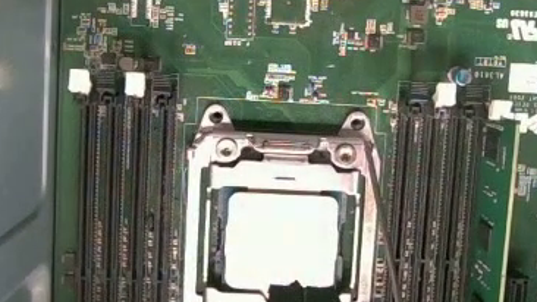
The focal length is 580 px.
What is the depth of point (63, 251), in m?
0.238
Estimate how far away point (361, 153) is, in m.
0.232
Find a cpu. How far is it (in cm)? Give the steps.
Pixel: (279, 236)
Opposite edges: (223, 241), (337, 244)
Apparent span = √((337 − 223)² + (244 − 241)²) = 114 px
Actual span ≈ 4.6 cm
Depth = focal length × actual span ÷ apparent span = 580 × 4.6 ÷ 114 = 23.4 cm
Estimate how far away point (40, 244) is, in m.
0.227
